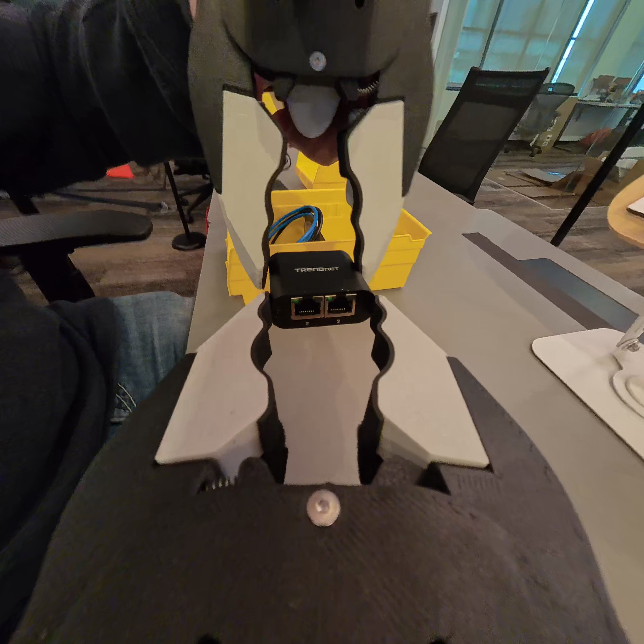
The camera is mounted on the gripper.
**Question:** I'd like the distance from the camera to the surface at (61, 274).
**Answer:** 45 centimeters

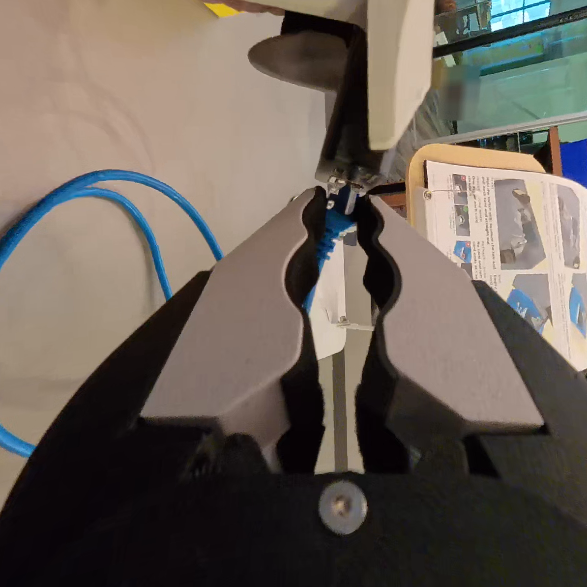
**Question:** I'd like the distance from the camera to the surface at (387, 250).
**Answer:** 10 centimeters

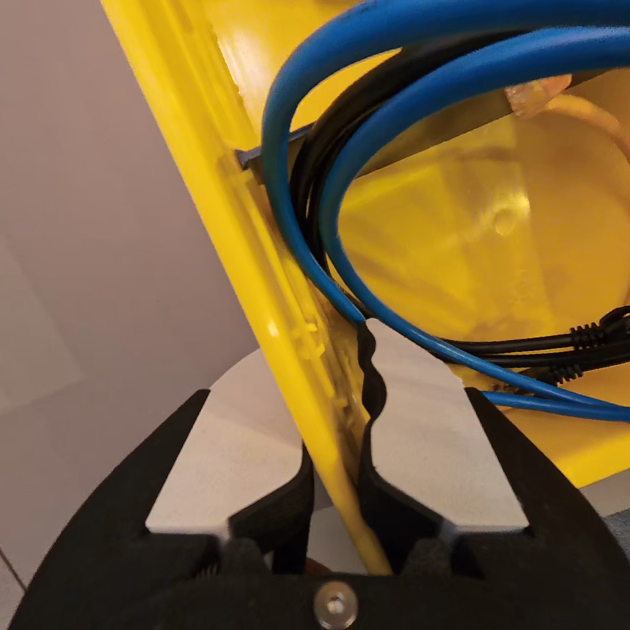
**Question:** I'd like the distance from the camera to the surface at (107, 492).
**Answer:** 7 centimeters

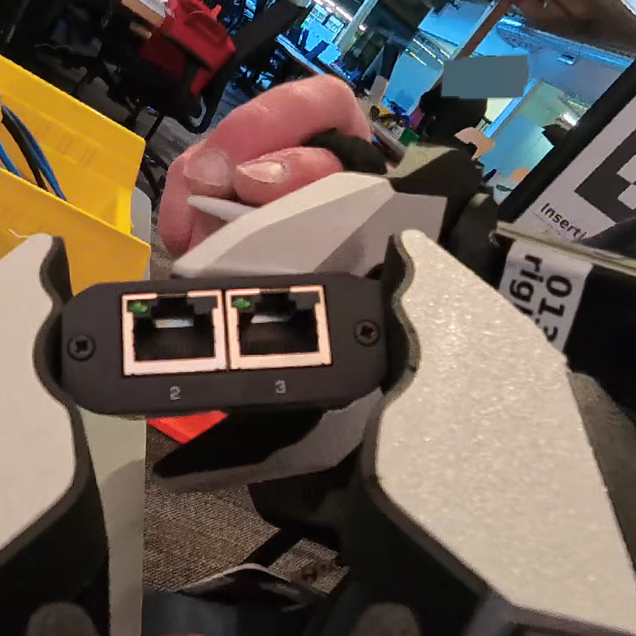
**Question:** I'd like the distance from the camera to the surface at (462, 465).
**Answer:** 8 centimeters

